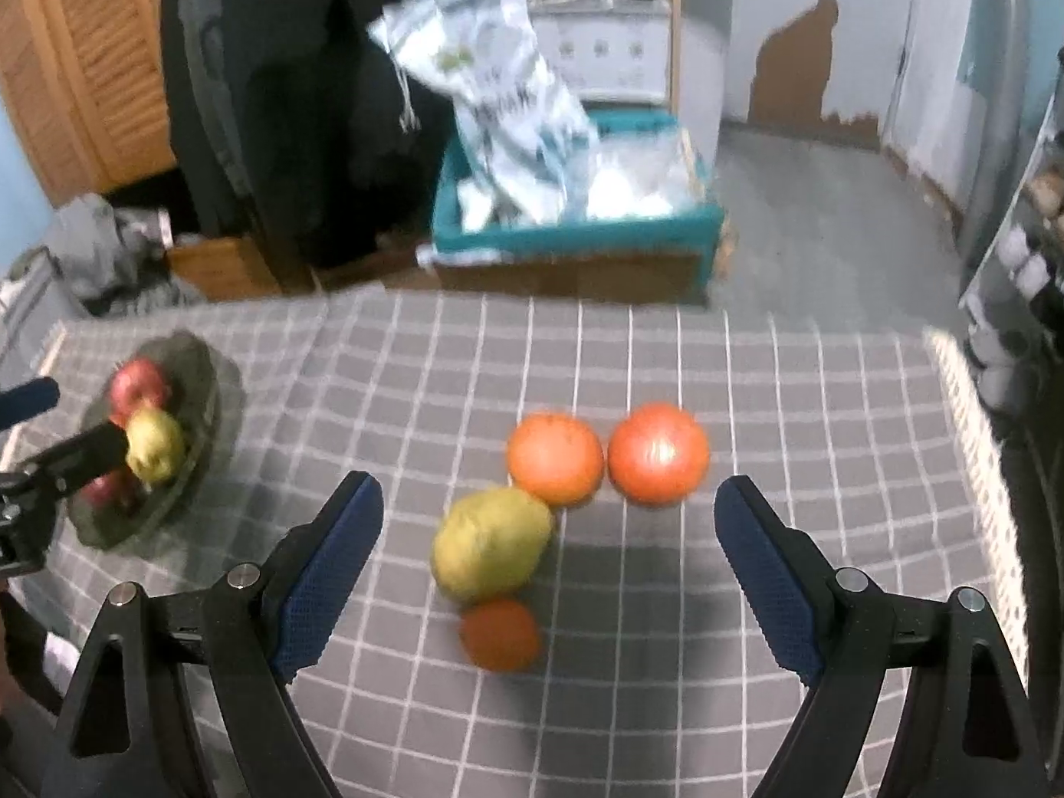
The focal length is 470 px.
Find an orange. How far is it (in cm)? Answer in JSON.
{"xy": [557, 467], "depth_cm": 27.6}
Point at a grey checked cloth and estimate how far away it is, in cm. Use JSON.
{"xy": [655, 709], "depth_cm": 21.4}
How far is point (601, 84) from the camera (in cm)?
66.5
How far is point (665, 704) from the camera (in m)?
0.216
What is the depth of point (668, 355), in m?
0.364
